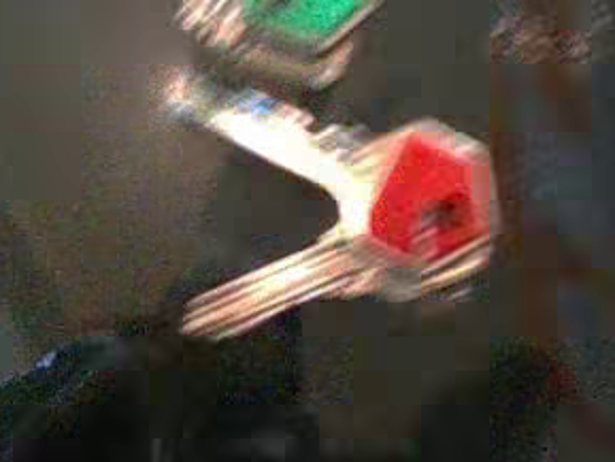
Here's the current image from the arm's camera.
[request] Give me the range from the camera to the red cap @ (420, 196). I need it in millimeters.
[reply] Looks like 148 mm.
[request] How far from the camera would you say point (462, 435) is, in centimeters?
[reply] Point (462, 435) sits about 14.5 cm away.
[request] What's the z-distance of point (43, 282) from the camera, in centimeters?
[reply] Point (43, 282) sits about 14.6 cm away.
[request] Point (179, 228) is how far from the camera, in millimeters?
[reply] Close to 148 mm.
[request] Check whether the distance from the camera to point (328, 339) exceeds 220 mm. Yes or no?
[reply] No.
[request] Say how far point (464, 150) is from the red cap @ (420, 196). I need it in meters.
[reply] The distance is about 0.012 m.
